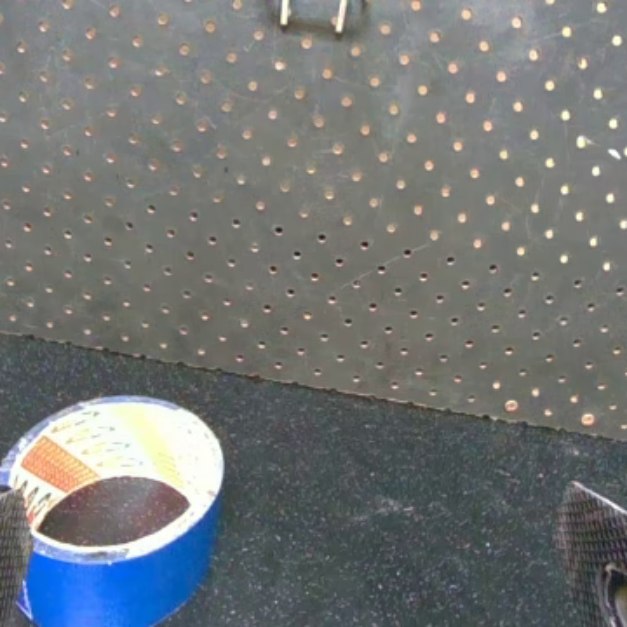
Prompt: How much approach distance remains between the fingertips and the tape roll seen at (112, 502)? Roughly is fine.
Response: 129 mm

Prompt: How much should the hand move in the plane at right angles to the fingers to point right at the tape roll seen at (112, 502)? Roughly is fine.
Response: 93 mm to the left and 139 mm down

